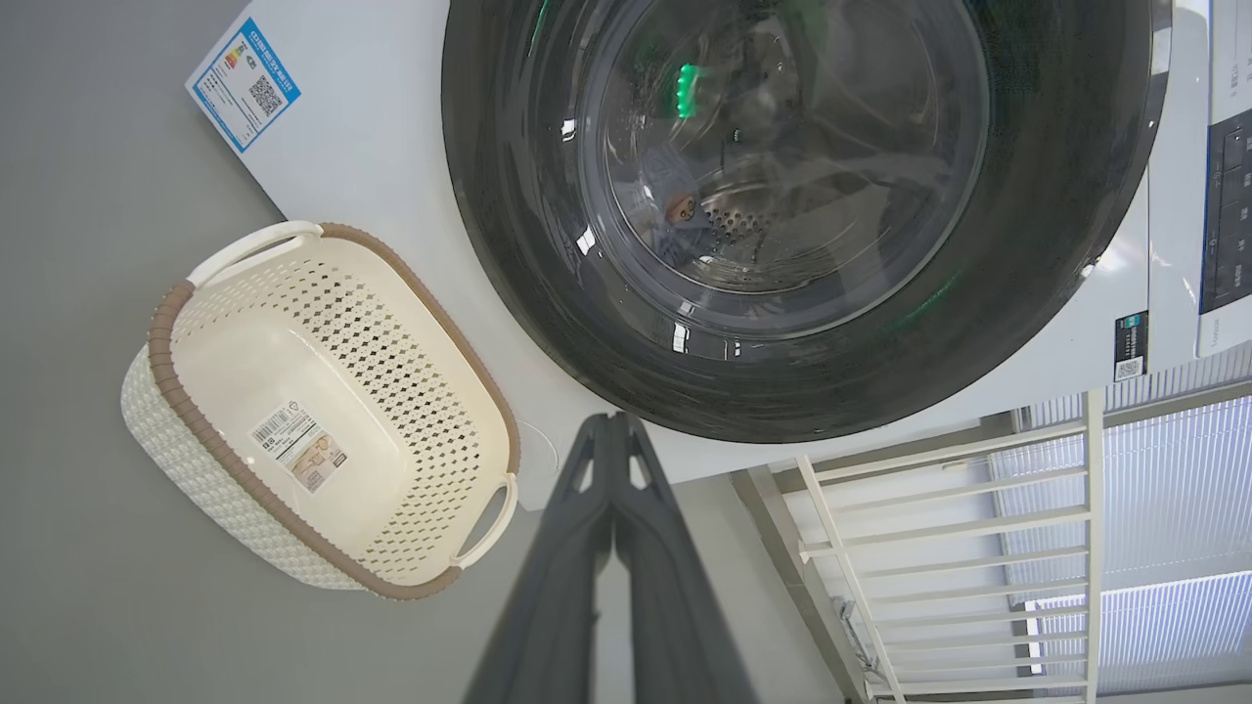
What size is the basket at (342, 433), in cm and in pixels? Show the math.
True size ≈ 28.1 cm
Edges: (197, 268), (462, 569)
Size in the image = √((462 - 197)² + (569 - 268)²) = 401 px
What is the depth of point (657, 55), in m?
0.345
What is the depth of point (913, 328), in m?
0.359
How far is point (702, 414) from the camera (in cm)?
42.6
